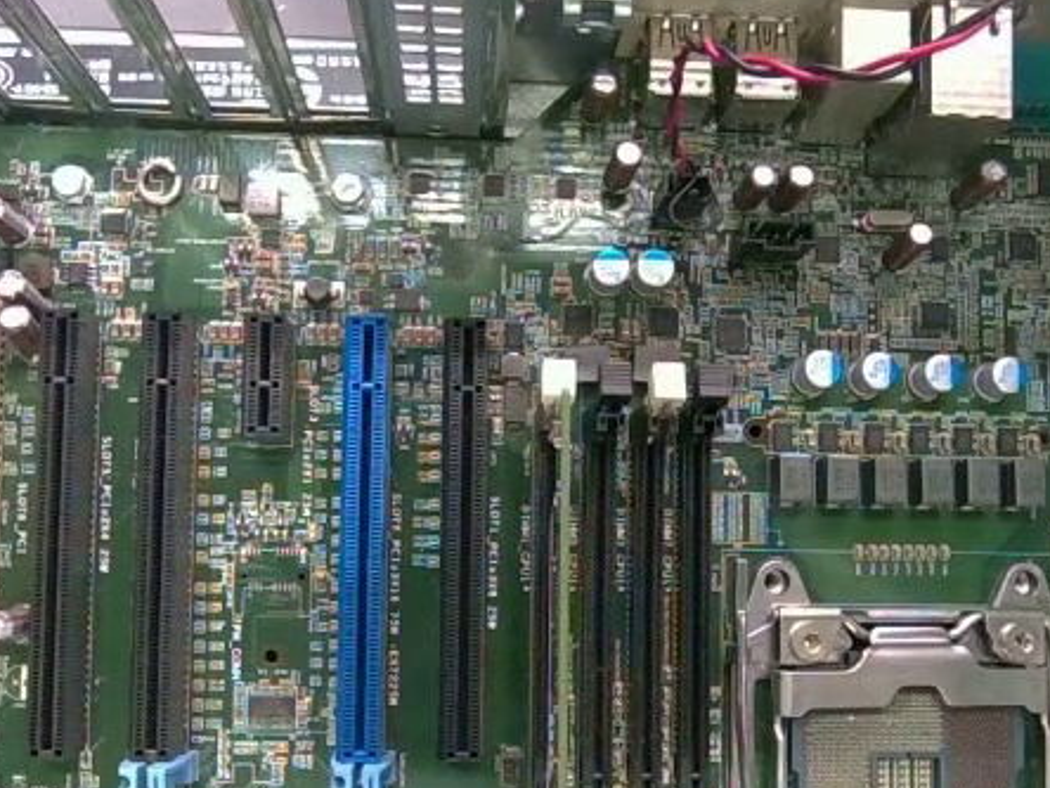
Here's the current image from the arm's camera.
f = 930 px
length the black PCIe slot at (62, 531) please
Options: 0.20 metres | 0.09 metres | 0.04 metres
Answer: 0.09 metres
